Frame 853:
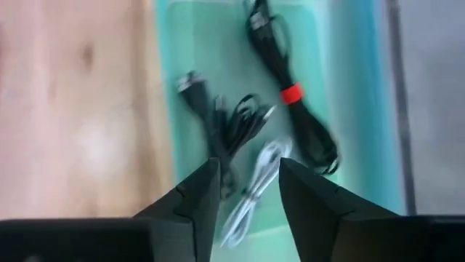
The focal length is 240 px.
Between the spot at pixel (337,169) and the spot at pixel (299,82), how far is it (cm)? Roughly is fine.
10 centimeters
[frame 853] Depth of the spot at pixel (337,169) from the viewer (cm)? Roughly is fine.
24 centimeters
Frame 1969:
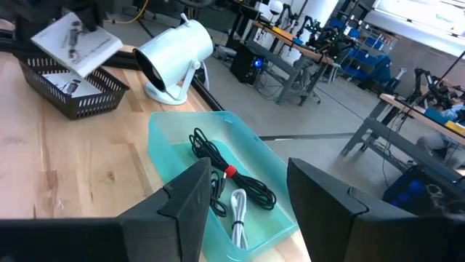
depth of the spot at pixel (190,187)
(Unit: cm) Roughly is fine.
7 centimeters
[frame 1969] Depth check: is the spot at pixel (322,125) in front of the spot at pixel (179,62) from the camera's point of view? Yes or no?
No
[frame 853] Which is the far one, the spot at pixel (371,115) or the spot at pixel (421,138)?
The spot at pixel (421,138)
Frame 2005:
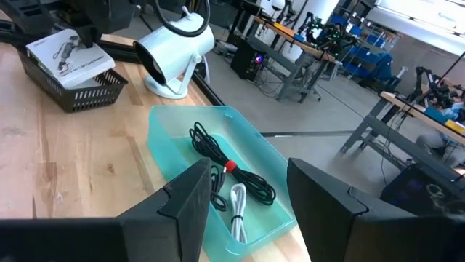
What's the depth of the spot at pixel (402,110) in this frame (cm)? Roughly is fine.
241 centimeters
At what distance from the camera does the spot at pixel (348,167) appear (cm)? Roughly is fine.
260 centimeters
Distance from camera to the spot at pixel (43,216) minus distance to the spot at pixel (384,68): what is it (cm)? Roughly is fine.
-435 centimeters
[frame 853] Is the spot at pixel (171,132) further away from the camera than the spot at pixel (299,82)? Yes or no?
No
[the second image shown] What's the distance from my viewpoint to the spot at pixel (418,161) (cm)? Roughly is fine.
220 centimeters
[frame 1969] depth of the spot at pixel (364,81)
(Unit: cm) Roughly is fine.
489 centimeters
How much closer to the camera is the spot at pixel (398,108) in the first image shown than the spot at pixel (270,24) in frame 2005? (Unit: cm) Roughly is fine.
312 centimeters
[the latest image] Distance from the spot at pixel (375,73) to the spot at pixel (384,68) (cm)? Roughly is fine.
18 centimeters
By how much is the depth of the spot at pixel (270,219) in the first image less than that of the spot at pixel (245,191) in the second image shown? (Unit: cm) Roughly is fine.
13 centimeters
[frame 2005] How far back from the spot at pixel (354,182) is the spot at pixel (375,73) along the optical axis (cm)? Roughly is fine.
232 centimeters
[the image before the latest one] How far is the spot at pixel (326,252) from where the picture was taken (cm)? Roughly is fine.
7 centimeters
